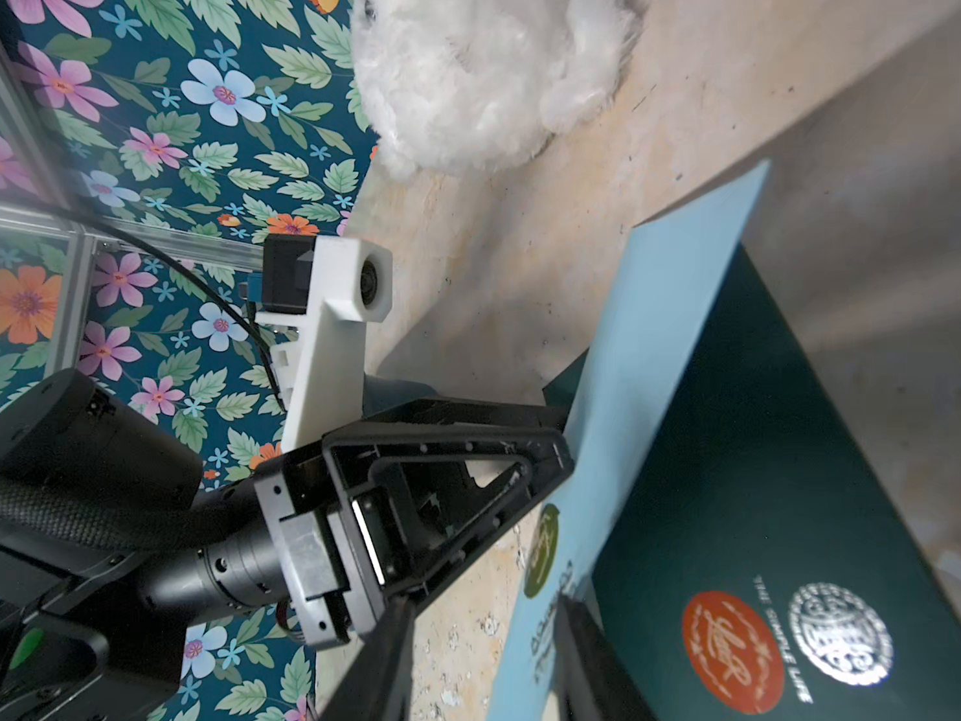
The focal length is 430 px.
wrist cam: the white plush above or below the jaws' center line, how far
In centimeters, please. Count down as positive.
-11.3

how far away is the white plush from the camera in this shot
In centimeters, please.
18.3

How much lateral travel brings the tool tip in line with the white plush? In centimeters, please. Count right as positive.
+0.3

